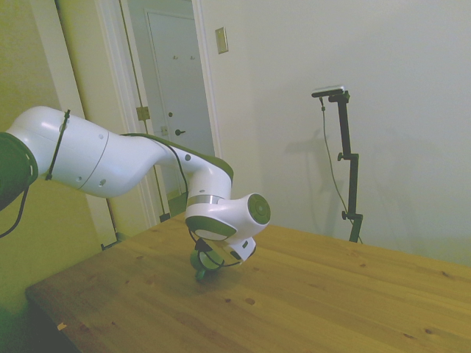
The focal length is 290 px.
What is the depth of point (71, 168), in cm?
42.1
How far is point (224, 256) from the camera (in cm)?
77.8
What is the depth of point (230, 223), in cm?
60.2
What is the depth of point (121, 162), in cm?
45.7
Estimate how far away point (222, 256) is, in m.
0.785
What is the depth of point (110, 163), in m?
0.444
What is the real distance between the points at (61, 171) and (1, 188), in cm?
9.2
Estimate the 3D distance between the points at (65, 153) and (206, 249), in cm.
50.8
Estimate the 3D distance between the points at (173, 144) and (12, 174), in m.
0.285
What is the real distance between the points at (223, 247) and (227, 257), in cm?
7.9
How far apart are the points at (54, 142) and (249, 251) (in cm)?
49.5
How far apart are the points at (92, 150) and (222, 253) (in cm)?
45.8
